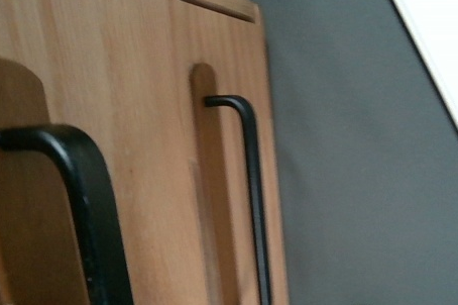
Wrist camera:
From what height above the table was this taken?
36.3 centimetres

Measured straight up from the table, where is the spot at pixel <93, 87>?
23.4 centimetres

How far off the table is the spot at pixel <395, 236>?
0.0 centimetres

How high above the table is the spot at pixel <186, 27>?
14.6 centimetres

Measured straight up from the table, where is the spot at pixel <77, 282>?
26.6 centimetres

